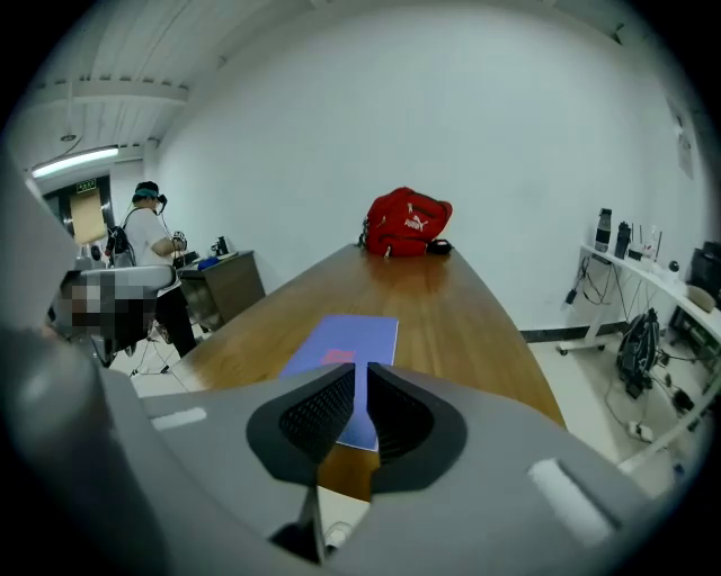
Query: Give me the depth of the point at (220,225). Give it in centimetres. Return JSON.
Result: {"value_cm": 130.1}
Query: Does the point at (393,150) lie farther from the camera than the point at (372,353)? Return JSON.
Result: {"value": true}
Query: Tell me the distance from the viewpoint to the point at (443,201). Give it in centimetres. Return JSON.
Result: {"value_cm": 66.7}
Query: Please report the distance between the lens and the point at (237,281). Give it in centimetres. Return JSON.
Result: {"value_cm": 118.0}
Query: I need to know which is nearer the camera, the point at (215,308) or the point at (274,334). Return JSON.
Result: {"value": "point at (274,334)"}
